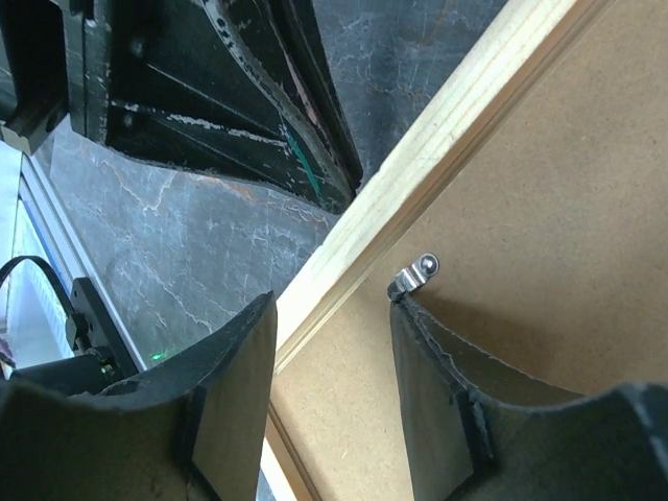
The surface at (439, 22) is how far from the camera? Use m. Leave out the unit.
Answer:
0.147
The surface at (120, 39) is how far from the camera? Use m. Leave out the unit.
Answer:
0.101
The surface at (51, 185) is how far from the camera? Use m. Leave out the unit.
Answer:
0.440
